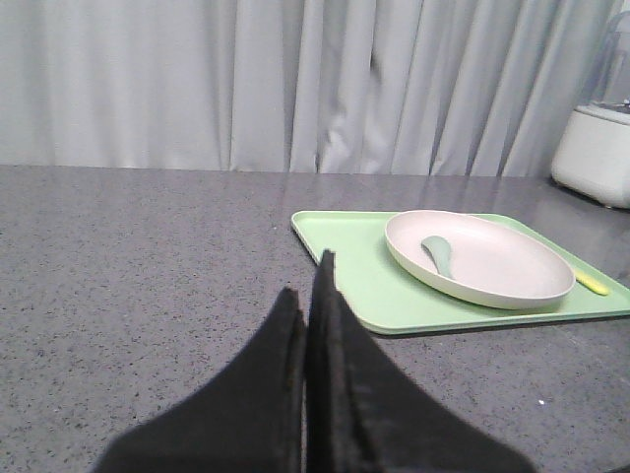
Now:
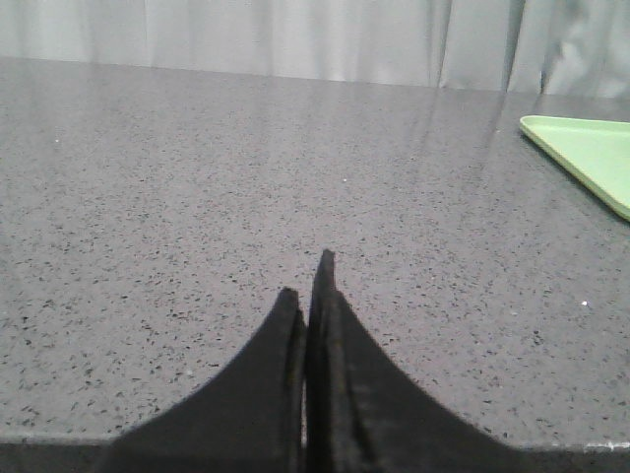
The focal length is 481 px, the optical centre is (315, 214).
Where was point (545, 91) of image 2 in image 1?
[320, 170]
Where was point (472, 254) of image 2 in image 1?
hidden
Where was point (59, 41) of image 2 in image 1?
out of view
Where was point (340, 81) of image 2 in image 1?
[130, 168]
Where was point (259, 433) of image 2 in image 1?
on the gripper
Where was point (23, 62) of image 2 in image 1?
out of view
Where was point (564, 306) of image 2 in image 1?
hidden
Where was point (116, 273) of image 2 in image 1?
out of view
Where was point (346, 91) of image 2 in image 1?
[137, 182]
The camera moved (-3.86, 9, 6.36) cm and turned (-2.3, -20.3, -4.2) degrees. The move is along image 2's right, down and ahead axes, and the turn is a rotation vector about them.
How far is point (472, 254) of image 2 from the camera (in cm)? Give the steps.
Same point in image 1: hidden, so can't triangulate
Depth ≈ 30.1 cm
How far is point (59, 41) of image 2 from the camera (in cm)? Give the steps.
Same point in image 1: out of view, so can't triangulate
Depth ≈ 70.9 cm
